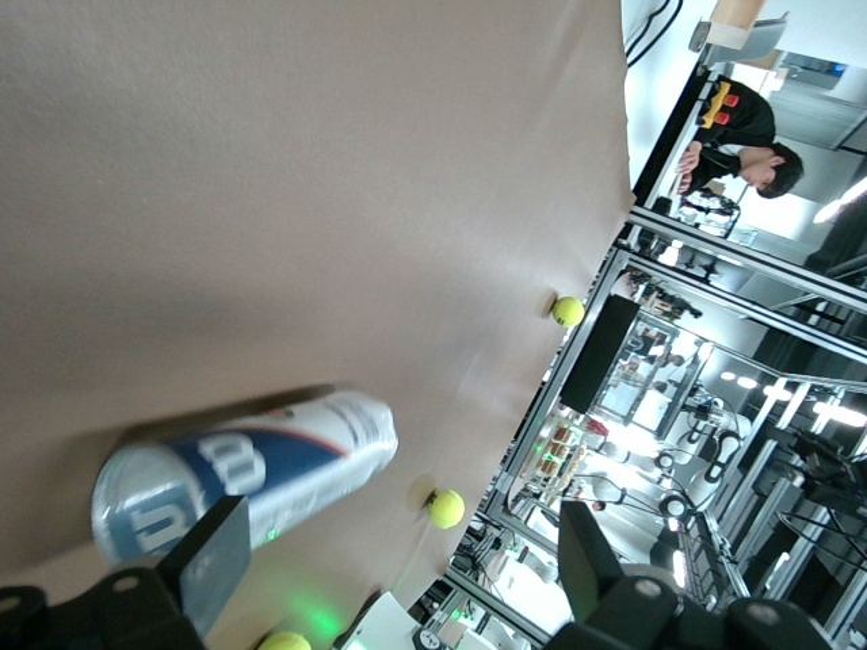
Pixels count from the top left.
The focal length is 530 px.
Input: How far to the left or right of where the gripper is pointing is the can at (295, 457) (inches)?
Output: 3.1 in to the left.
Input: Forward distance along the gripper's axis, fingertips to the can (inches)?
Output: 6.2 in.
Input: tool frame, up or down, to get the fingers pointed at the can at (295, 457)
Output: Down.
